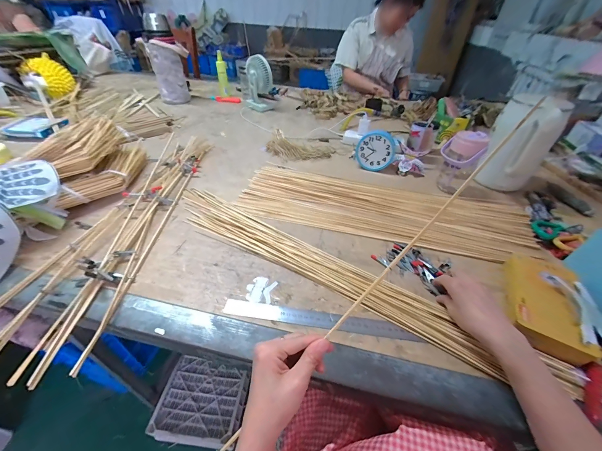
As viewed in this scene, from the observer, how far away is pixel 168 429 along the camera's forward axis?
2.587 ft

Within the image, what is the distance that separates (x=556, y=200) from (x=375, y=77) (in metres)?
1.167

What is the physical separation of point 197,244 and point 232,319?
0.664ft

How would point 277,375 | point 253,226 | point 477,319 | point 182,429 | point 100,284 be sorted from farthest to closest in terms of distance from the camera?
point 182,429 > point 253,226 > point 100,284 > point 477,319 > point 277,375

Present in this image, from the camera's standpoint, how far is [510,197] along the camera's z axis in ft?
2.383

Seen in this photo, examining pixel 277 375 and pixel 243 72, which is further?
pixel 243 72

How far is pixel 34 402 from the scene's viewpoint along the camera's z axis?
84.4cm

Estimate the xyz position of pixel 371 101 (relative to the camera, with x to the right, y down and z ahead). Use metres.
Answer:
(0.372, -0.651, 1.328)

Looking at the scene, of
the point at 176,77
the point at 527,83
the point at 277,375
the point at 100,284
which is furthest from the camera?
the point at 527,83

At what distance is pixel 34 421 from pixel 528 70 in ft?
10.005

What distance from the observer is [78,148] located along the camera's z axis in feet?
2.047

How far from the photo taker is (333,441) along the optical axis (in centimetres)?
39.6

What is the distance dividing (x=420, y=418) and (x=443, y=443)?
0.035m

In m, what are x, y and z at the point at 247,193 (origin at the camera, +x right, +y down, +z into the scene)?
(-0.145, -0.088, 0.690)

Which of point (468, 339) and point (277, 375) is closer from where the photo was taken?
point (277, 375)

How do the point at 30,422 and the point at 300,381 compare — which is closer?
the point at 300,381

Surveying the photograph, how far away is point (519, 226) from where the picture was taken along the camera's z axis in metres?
0.612

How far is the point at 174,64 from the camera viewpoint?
45.58 inches

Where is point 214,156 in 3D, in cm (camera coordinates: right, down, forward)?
(-29.8, -23.8, 86.7)

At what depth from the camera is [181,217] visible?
24.03 inches

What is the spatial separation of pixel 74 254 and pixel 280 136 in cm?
67.4

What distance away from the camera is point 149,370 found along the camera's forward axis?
81.1 cm

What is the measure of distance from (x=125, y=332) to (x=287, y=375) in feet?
0.990
